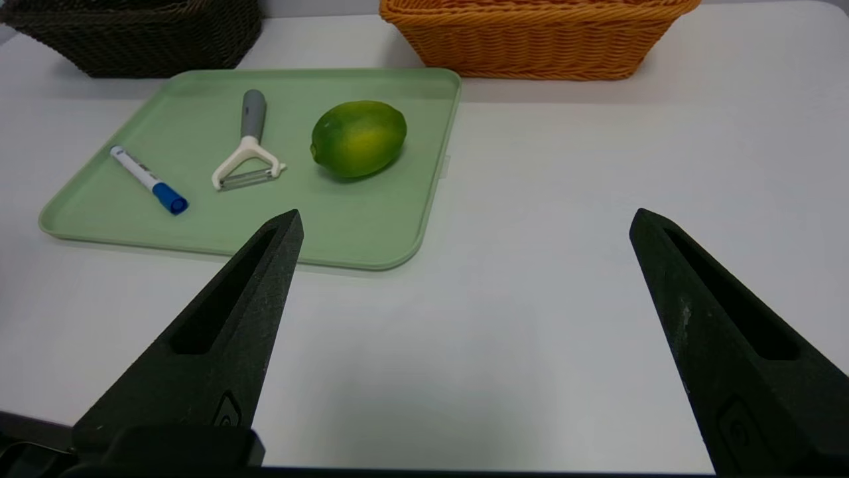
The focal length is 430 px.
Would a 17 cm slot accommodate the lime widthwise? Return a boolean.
true
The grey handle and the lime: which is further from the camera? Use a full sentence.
Between the grey handle and the lime, the more distant from the lens is the grey handle.
